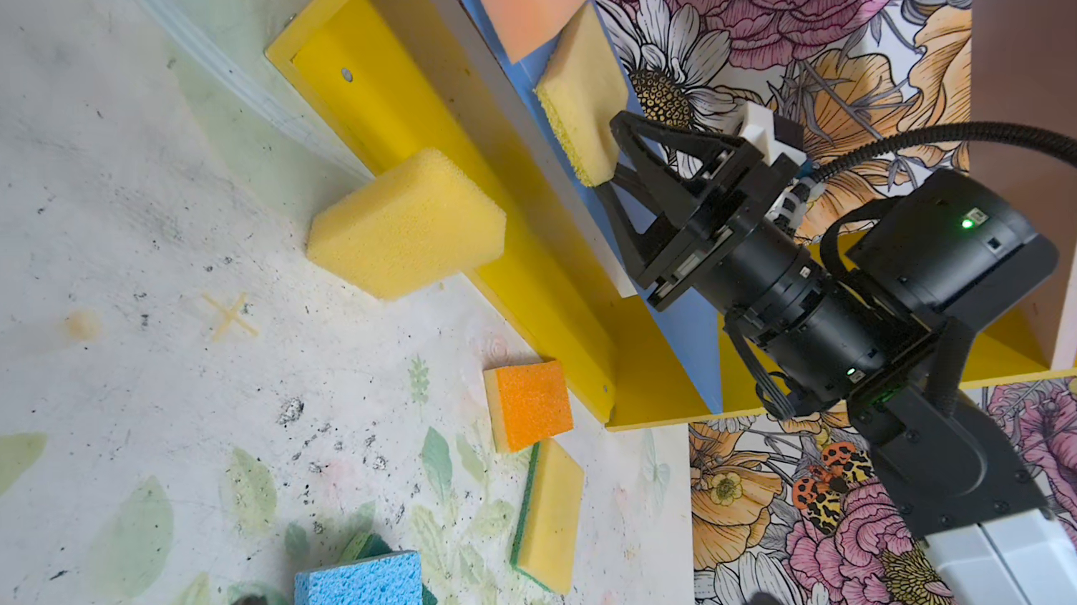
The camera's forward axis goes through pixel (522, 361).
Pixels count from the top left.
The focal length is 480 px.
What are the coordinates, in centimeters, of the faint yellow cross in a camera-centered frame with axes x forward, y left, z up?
[26.1, 15.2, 2.0]

